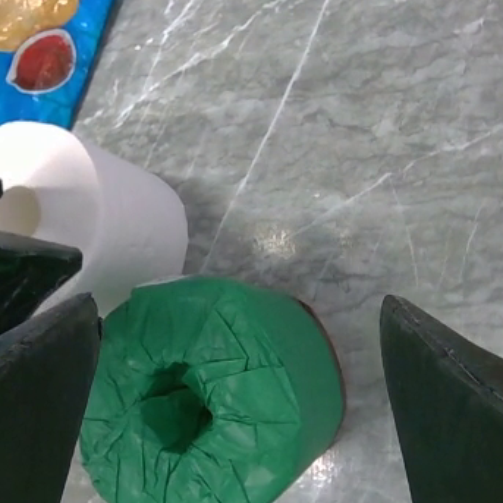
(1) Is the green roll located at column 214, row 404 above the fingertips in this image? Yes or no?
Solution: no
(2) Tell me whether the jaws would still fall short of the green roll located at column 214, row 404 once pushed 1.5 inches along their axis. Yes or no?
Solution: no
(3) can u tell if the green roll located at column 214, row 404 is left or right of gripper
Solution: left
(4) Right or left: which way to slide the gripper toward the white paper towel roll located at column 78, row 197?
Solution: left
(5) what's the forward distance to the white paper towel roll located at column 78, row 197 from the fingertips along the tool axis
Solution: 12.6 centimeters
